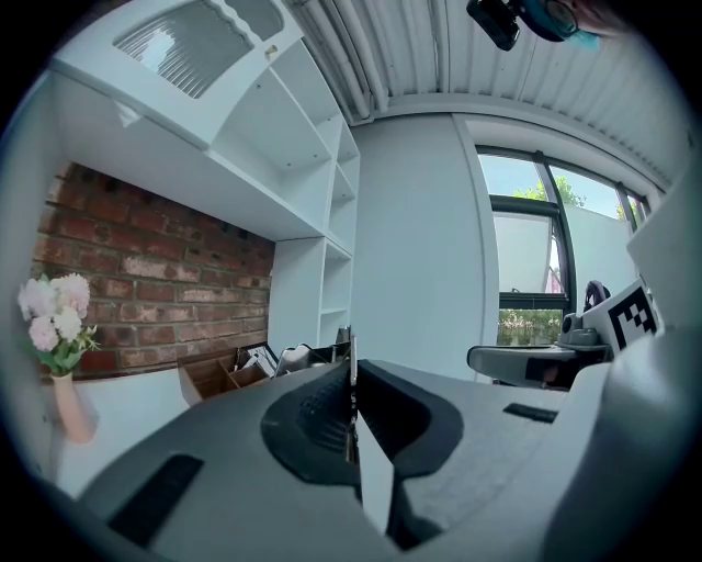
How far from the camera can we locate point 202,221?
1.328 feet

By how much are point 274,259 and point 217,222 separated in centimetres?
24.8

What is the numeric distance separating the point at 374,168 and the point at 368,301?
1043 millimetres

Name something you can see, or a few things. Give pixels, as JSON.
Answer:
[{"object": "thin blade", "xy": [354, 371]}]

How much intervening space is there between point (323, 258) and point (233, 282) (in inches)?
13.72

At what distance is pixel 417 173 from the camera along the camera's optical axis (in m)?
1.07

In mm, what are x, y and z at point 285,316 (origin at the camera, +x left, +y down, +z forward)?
(236, 134, 567)

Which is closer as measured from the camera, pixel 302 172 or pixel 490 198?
pixel 302 172

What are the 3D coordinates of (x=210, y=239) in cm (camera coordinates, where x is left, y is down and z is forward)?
(46.1, -13.0, 43.8)

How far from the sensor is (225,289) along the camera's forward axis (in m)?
0.50

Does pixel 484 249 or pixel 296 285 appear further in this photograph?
pixel 484 249

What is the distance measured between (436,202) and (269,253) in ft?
3.54

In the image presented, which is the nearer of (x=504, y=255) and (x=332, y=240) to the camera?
(x=332, y=240)

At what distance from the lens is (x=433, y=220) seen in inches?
39.35

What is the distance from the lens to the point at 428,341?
3.012 ft

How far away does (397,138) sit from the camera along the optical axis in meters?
1.17

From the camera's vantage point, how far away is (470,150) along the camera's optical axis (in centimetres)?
96.2

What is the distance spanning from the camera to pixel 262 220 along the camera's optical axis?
433mm
